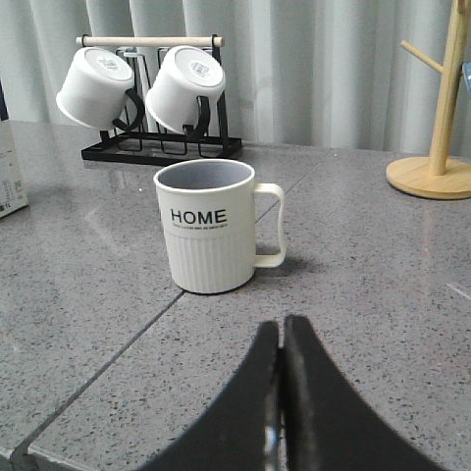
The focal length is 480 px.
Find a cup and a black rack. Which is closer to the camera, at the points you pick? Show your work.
Cup: at (204, 193), depth ≈ 36.7 cm
Black rack: at (163, 147), depth ≈ 80.9 cm
Compare the depths: 36.7 < 80.9
Answer: cup
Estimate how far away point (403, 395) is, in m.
0.302
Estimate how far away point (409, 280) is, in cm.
42.4
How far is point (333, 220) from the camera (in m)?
0.541
